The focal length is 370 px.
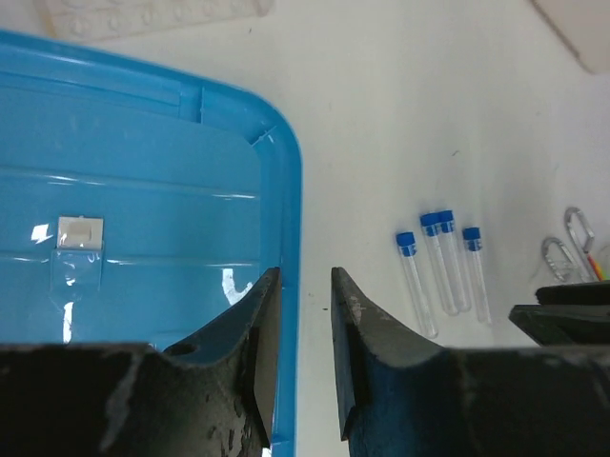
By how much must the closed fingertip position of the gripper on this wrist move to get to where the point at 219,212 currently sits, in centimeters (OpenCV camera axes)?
(-5.2, -2.8, 7.2)

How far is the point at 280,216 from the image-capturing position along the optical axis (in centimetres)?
24.0

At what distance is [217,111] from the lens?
0.23m

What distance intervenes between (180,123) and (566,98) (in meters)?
0.40

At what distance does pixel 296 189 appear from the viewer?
0.777ft

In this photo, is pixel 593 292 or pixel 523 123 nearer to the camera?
pixel 593 292

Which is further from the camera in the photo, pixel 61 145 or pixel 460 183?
pixel 460 183

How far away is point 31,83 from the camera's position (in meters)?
0.18

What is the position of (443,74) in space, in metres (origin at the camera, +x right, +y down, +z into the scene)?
(0.114, -0.132, 0.317)

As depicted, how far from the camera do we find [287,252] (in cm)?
23.9

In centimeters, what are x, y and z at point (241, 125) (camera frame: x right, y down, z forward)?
(-4.3, -6.4, 23.1)

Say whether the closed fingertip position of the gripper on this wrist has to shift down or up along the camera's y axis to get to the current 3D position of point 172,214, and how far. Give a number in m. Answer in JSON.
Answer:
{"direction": "up", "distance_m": 0.027}

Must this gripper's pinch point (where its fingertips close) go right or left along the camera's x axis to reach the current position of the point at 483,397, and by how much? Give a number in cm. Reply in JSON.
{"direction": "right", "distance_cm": 1.7}

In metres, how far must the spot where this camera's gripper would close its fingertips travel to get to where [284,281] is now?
0.09

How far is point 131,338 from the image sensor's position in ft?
0.64

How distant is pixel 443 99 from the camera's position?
0.32m

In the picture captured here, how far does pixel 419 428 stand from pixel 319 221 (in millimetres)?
217

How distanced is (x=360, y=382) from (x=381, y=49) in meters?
0.28

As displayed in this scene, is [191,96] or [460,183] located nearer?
[191,96]

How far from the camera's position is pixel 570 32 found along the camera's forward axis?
14.92 inches

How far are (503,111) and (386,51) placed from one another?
136 millimetres

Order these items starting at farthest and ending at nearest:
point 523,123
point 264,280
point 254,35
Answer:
point 523,123, point 254,35, point 264,280

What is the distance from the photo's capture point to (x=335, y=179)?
0.869 ft

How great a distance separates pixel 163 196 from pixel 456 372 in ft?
0.66

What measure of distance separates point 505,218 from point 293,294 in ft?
0.72

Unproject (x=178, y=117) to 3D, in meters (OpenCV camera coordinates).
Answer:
(-0.076, -0.064, 0.213)

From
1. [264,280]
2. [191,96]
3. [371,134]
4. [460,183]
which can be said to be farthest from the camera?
[460,183]
